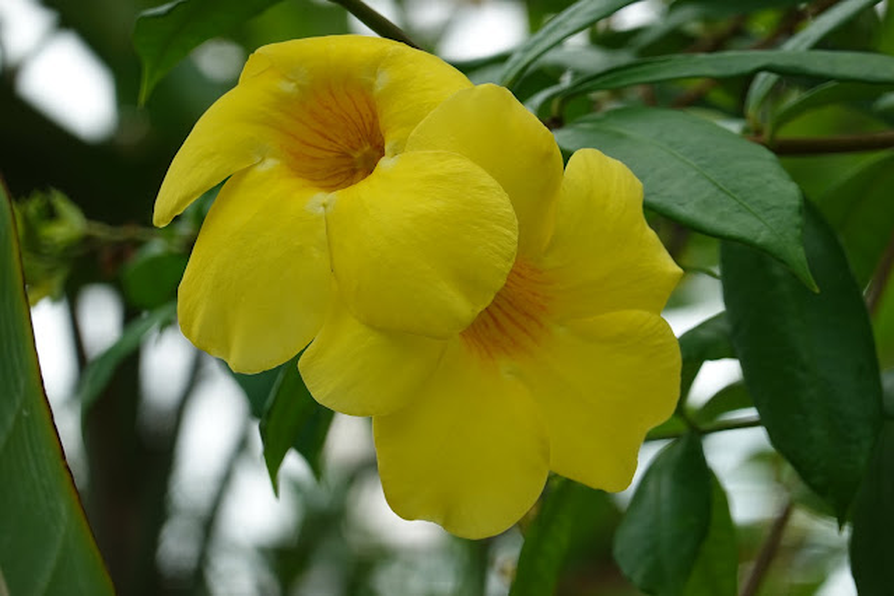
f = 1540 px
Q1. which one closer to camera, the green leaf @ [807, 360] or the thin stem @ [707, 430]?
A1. The green leaf is nearer.

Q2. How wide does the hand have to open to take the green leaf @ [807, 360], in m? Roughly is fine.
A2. It measures about 0.03m.

